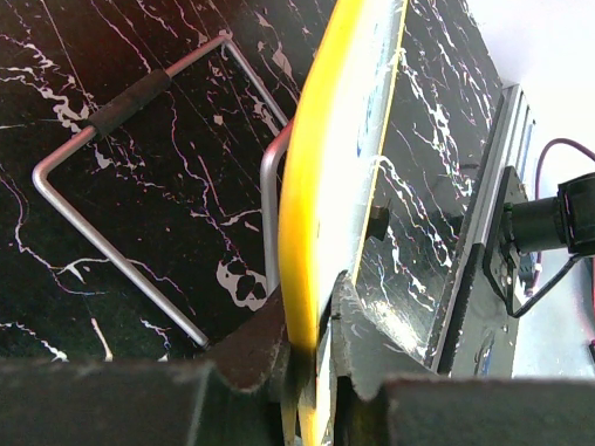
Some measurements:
- what's the real distance the spot at (204, 265) to the spot at (369, 235)
(in cm)
- 15.3 centimetres
- Need the farther of the spot at (553, 98) and the spot at (204, 265) from the camera.
- the spot at (553, 98)
- If you measured straight from the spot at (433, 67) to the spot at (500, 342) with a ruler, what would you get in cm?
- 31.4 centimetres
- Depth to the spot at (500, 342), please. (in cm)
- 48.8 centimetres
- I'd like to know the distance between the spot at (553, 98) and the spot at (247, 301). (in cm)
- 71.1 centimetres
- The spot at (433, 67) and the spot at (369, 235): which one is nearer to the camera?
- the spot at (369, 235)
